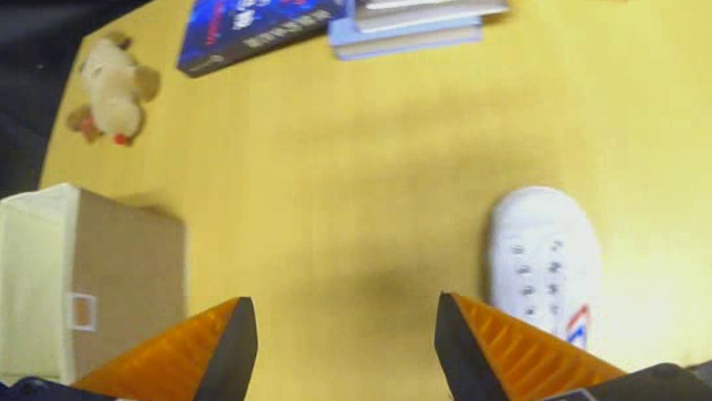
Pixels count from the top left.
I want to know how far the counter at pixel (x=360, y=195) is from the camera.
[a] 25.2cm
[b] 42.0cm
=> b
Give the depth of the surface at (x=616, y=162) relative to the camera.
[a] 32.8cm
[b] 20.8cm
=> a
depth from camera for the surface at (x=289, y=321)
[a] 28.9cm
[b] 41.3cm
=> b
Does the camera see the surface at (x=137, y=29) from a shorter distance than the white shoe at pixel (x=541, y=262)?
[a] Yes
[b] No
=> b
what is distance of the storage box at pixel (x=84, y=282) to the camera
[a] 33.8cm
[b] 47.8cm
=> a
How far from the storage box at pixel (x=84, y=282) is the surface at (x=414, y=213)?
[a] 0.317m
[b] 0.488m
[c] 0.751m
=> a
